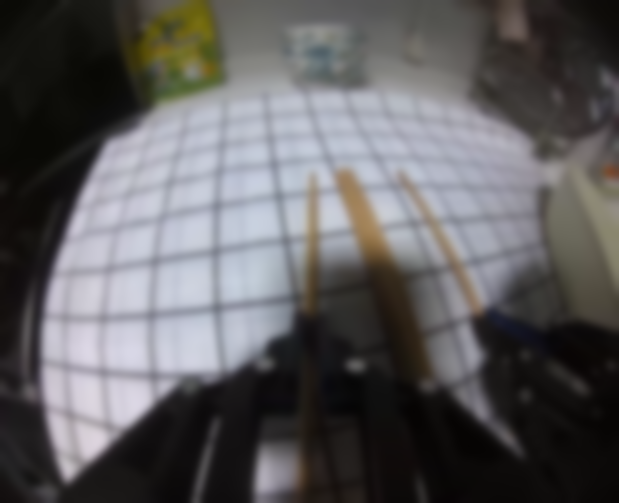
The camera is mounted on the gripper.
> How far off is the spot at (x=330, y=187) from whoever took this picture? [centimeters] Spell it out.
Eighteen centimetres
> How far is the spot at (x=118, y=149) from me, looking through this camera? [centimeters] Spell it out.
Nineteen centimetres
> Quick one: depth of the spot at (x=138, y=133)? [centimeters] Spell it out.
Twenty centimetres
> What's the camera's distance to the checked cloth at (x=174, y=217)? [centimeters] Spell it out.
Sixteen centimetres
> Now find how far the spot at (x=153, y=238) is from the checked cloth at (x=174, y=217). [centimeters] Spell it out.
Two centimetres
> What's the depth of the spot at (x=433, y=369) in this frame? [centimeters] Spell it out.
Twelve centimetres
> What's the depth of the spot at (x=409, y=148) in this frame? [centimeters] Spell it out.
Twenty-one centimetres
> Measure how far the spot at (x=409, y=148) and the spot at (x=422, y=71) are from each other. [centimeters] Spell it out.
Thirty-two centimetres
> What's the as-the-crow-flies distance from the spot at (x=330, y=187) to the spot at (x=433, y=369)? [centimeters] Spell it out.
Fifteen centimetres
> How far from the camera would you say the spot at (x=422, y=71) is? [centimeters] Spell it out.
Thirty-three centimetres
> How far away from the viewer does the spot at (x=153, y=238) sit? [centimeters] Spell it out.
Fifteen centimetres
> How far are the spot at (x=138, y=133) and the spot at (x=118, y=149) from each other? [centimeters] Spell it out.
Three centimetres
